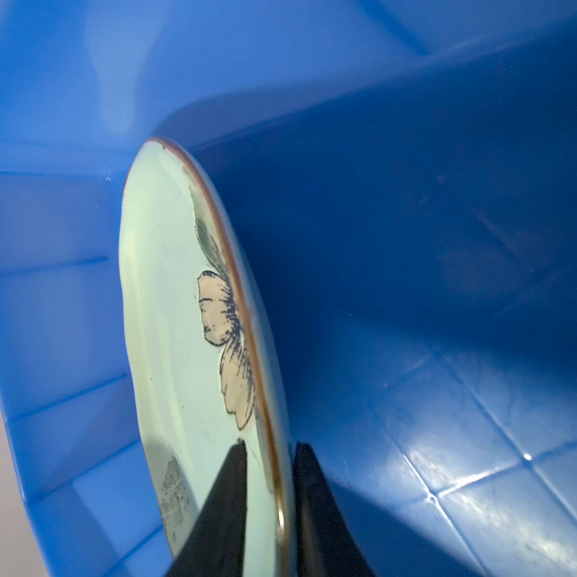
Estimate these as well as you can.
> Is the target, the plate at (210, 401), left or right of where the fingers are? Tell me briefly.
Hmm, left.
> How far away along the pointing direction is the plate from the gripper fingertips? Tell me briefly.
The plate is 0.05 meters ahead.
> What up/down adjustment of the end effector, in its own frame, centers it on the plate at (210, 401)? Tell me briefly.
You'd move 0.03 meters down.
